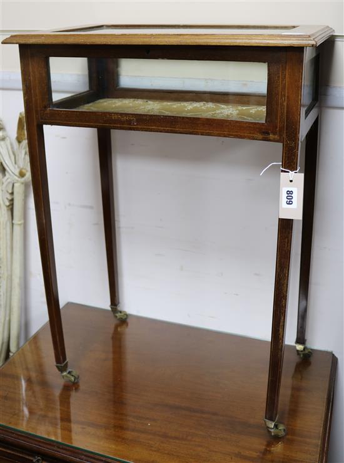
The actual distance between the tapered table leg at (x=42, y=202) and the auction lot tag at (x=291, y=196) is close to 0.55 m.
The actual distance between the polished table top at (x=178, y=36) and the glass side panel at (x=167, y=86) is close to 0.16 m.
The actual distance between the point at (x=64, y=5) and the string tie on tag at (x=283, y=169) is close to 0.80 m.
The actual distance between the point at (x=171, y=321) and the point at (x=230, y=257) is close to 0.28 m.
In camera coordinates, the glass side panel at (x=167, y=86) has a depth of 1.72 m.
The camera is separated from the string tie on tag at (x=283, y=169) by 1.58 m.
